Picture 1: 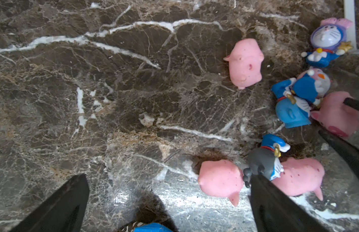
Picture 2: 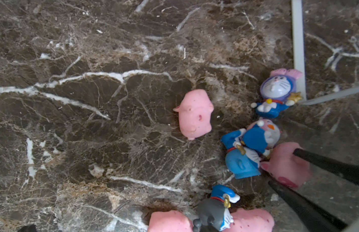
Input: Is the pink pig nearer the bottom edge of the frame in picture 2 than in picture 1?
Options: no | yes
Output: yes
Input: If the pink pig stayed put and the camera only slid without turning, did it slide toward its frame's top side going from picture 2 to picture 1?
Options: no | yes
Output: no
